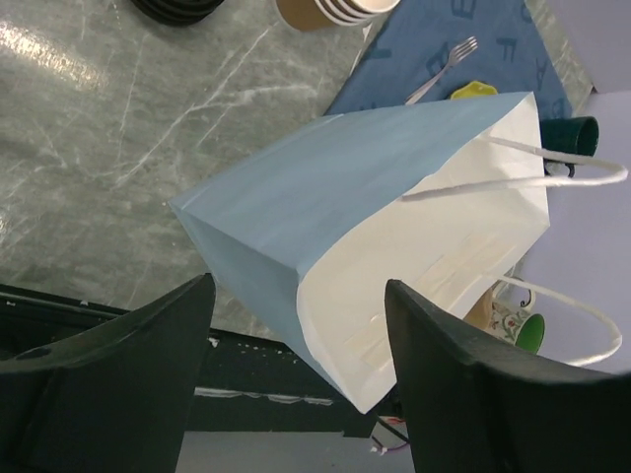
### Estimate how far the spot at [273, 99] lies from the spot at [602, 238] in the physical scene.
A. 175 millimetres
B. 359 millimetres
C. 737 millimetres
C. 737 millimetres

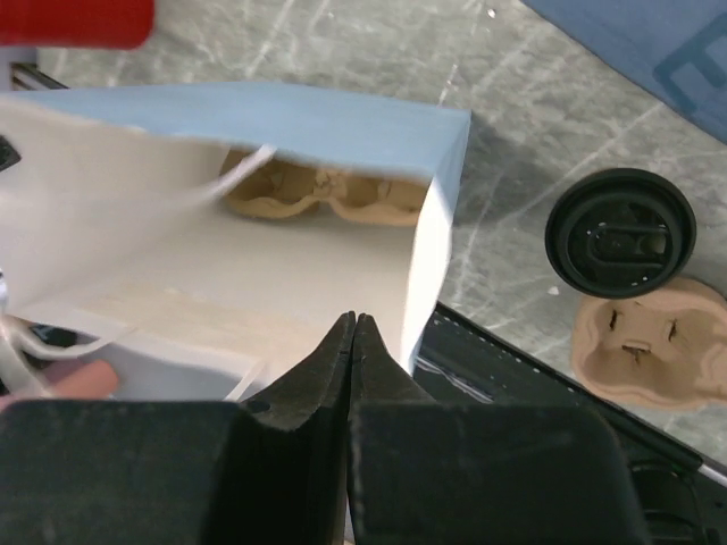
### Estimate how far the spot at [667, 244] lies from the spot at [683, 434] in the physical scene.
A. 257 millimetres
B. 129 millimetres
A. 257 millimetres

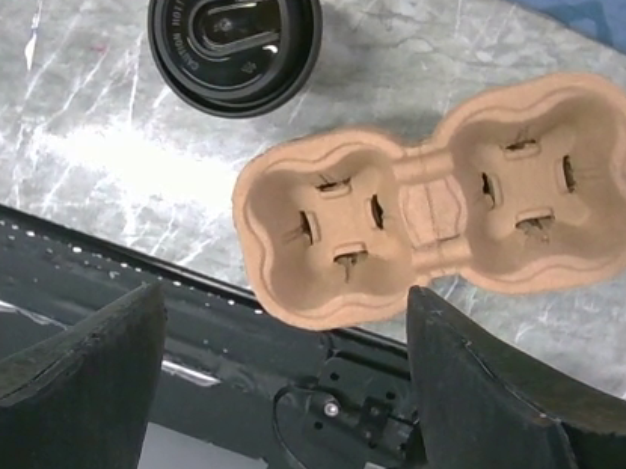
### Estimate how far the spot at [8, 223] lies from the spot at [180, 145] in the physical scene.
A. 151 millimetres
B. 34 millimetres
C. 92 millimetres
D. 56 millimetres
A. 151 millimetres

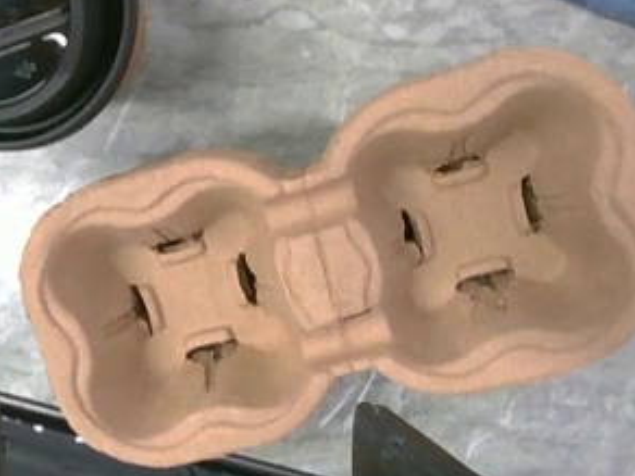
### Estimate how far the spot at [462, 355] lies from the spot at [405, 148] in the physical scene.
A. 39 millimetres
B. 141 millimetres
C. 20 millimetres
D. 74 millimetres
D. 74 millimetres

